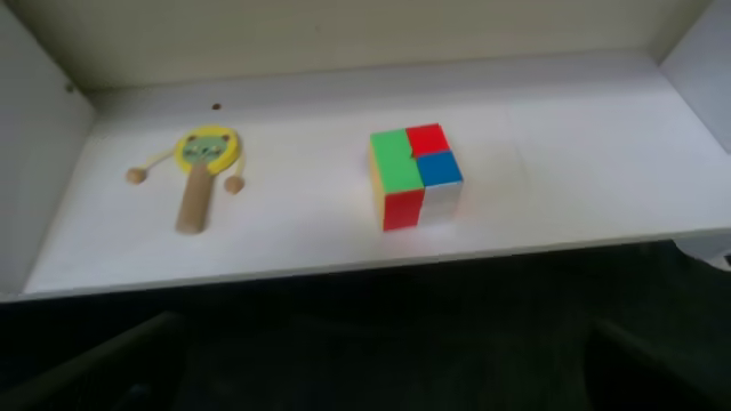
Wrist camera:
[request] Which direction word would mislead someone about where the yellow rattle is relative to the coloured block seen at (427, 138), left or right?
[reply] Right
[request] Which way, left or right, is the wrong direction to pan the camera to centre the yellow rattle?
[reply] Right
